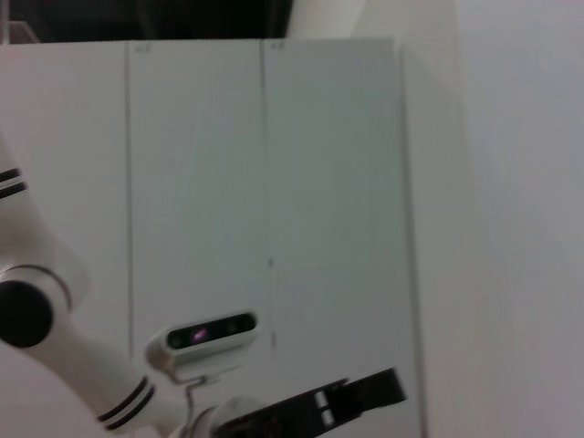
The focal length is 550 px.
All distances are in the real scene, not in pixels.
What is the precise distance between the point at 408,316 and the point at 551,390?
61.2 cm

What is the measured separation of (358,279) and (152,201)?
0.571 metres

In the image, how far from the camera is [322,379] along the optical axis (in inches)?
56.03

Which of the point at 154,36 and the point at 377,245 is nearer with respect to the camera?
the point at 377,245

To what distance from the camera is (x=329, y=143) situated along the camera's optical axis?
4.774ft

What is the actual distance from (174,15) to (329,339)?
289.1 centimetres

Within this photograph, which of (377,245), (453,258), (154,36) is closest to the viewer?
(453,258)

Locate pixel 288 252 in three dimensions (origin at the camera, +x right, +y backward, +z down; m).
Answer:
(-0.024, -1.435, 0.082)

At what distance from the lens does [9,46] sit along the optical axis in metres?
1.439

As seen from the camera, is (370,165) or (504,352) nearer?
(504,352)

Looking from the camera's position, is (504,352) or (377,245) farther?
(377,245)

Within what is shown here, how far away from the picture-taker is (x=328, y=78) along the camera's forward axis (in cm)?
146.9

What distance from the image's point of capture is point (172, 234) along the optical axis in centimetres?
143.4

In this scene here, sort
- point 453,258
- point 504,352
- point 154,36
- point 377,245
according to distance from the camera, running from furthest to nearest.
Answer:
1. point 154,36
2. point 377,245
3. point 453,258
4. point 504,352

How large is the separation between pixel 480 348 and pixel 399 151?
59.0cm

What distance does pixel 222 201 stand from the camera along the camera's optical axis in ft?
4.727

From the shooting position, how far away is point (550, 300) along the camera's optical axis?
2.645 feet

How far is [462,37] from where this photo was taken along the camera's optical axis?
101.8 cm

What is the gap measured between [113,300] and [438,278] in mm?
816

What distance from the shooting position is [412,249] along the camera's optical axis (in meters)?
1.413

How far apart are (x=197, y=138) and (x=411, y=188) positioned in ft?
1.869

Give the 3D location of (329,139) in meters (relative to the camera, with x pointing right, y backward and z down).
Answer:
(0.084, -1.456, -0.216)

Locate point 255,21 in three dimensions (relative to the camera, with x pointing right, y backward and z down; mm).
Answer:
(-274, -3612, -1297)
